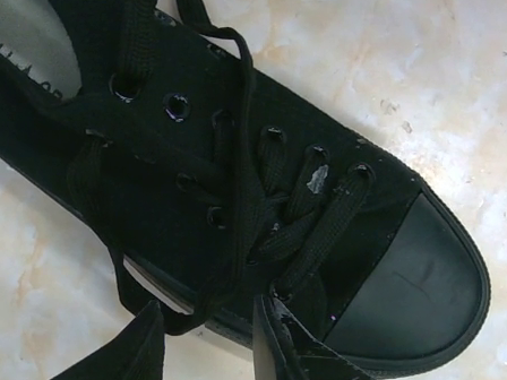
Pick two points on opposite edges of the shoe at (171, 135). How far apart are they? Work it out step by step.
Physical size ≈ 8.0 cm
Edges: (94, 229), (246, 46)
Apparent size = sqrt((246 - 94)^2 + (229 - 46)^2) = 238 px
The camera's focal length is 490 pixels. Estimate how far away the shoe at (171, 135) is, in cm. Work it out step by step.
Depth = focal length * physical size / apparent size = 490 * 8.0 / 238 = 16.5 cm
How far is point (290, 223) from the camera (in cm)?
16.1
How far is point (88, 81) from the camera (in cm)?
13.9
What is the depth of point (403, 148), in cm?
21.0
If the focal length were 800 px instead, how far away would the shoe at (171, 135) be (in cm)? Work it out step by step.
Depth = focal length * physical size / apparent size = 800 * 8.0 / 238 = 26.9 cm
